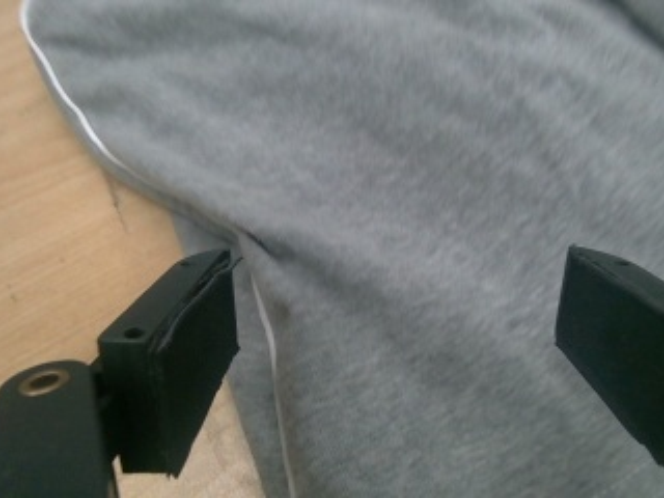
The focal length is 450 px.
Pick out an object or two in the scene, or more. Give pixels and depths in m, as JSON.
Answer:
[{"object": "cloth", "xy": [449, 208], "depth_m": 0.133}]

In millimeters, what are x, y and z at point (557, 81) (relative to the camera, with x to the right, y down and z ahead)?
(68, -50, 132)

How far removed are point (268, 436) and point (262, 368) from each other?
1.8 centimetres

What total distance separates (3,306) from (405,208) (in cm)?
13.8

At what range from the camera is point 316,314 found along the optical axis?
0.126 m

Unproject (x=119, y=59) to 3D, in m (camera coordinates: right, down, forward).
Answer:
(-0.083, -0.074, 0.178)

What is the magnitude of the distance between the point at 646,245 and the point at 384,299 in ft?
0.232

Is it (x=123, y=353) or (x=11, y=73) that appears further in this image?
(x=11, y=73)

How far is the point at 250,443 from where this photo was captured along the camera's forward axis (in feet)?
0.393

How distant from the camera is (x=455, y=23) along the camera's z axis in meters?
0.148

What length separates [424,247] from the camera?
0.129 m

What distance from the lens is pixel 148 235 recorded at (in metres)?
0.161

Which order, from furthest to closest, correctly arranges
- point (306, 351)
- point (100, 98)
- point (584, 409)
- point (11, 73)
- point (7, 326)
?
point (11, 73), point (100, 98), point (7, 326), point (306, 351), point (584, 409)

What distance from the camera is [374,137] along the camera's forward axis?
143 mm

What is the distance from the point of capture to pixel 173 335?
7.1 cm

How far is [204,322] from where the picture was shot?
8.2 cm

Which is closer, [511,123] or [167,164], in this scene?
[511,123]

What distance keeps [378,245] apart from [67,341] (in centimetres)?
10.2
